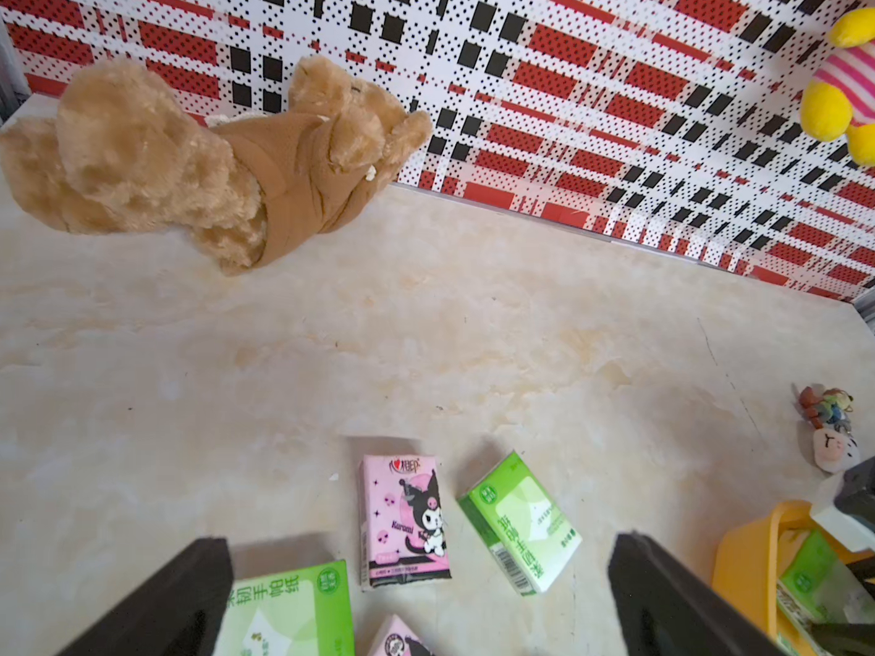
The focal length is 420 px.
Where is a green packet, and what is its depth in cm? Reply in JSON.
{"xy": [530, 536], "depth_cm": 28.0}
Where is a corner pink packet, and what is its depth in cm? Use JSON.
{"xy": [402, 529], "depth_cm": 25.9}
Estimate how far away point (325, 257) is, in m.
0.397
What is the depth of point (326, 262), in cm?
39.4
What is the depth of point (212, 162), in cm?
25.1
